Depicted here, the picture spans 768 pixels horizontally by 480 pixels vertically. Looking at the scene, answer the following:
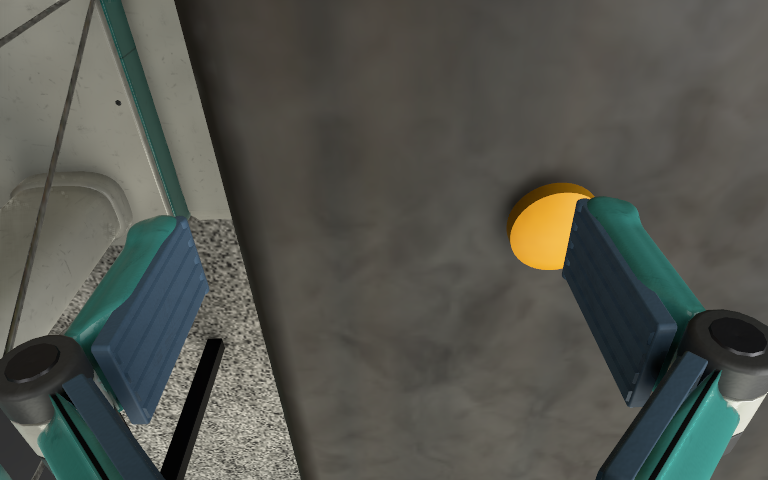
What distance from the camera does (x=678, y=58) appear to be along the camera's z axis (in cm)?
18.5

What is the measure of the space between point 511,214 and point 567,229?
23 millimetres

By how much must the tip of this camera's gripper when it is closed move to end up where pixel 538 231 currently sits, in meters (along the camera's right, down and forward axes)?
(0.064, -0.004, 0.079)

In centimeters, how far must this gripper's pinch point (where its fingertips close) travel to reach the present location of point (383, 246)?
9.7

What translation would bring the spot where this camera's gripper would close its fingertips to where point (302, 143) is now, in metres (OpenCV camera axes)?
(-0.031, -0.039, 0.066)

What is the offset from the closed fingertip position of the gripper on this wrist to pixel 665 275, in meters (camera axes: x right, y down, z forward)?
(0.056, 0.006, -0.033)

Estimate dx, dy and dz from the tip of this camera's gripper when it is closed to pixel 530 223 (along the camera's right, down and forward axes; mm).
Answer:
(61, -8, 77)

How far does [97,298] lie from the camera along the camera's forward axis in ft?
0.347

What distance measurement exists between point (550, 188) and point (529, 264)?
0.036 m

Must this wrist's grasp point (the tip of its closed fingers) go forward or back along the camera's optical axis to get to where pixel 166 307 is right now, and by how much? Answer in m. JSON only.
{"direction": "back", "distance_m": 0.020}

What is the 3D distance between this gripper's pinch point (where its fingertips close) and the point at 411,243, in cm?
9.6

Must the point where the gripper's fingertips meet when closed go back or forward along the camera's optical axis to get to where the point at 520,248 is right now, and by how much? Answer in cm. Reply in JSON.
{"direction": "forward", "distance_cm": 8.6}

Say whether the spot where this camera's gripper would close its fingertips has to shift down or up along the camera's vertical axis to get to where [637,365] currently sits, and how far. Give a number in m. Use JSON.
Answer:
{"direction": "down", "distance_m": 0.024}

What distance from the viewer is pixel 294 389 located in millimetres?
294

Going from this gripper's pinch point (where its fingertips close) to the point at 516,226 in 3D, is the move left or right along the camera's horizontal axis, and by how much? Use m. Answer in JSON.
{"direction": "right", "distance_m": 0.056}

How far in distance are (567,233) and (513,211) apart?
24 mm

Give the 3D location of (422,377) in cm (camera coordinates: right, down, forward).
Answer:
(2.1, 7.6, 28.7)

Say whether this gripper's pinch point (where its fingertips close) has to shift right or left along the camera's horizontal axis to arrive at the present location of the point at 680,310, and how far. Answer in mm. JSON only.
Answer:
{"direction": "right", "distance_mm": 56}

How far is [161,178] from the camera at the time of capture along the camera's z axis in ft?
2.795

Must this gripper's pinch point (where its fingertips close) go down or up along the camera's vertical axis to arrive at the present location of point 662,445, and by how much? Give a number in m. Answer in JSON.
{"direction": "down", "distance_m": 0.028}
